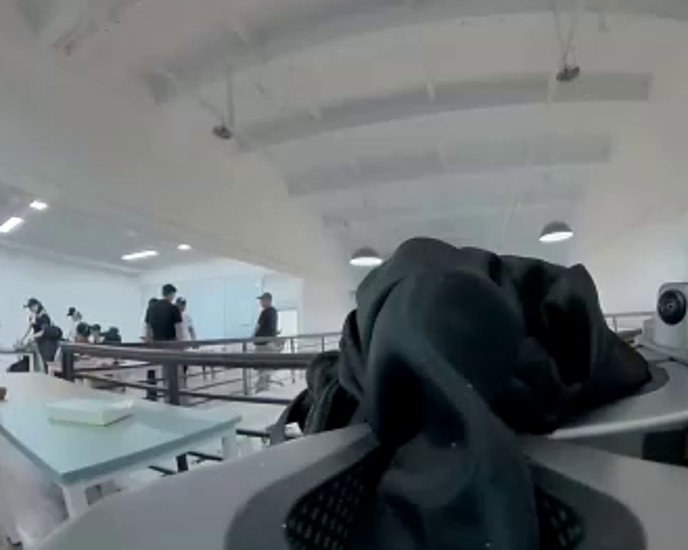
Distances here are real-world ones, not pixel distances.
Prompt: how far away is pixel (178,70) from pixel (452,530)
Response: About 3.77 m, straight-line.

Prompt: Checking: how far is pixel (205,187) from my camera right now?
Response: Estimated at 4.05 m.

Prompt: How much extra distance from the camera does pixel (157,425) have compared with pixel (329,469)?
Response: Pixel (157,425) sits 1.13 m further back.

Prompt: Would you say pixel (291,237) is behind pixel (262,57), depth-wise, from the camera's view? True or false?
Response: True

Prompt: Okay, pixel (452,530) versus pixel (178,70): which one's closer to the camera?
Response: Pixel (452,530) is closest.

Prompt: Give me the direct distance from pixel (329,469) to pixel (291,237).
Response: Roughly 5.78 m in a straight line.

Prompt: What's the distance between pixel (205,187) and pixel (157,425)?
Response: Close to 3.48 m.

